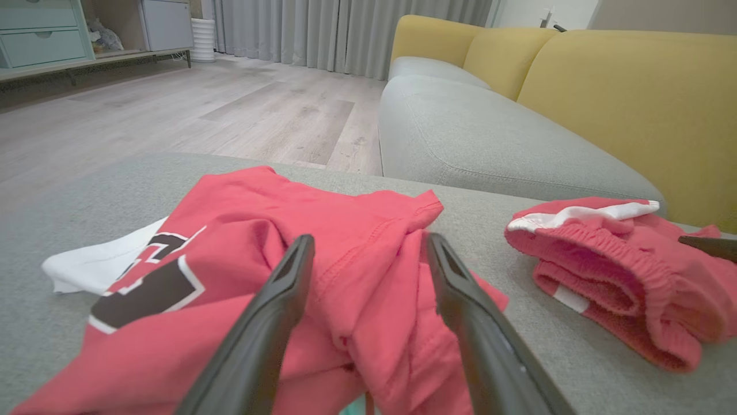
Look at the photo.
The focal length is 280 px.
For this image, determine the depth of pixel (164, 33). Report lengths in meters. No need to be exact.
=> 2.0
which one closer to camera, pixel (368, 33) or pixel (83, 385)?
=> pixel (83, 385)
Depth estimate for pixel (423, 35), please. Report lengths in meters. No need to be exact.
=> 2.4
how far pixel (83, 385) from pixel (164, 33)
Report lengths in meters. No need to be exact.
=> 2.8
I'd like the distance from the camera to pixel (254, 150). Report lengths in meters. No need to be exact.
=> 1.2
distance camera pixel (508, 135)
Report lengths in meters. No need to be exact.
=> 0.6
